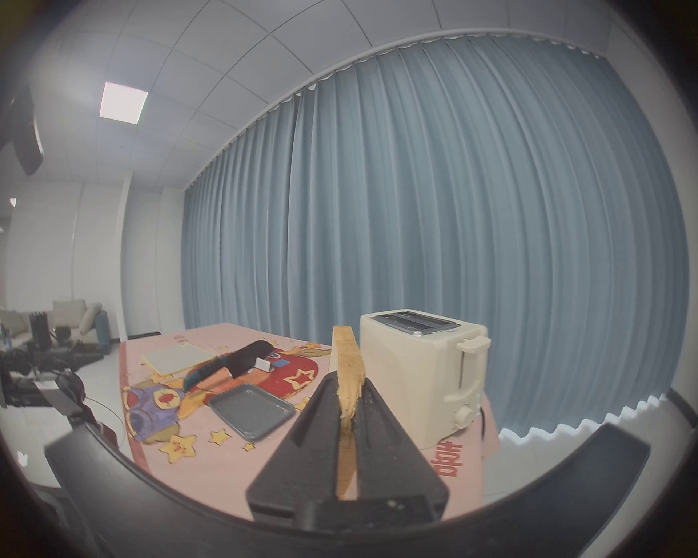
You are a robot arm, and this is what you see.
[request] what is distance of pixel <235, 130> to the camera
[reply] roughly 1.78 m
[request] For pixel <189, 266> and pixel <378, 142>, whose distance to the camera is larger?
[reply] pixel <189, 266>
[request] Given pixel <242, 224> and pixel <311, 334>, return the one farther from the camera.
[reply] pixel <242, 224>
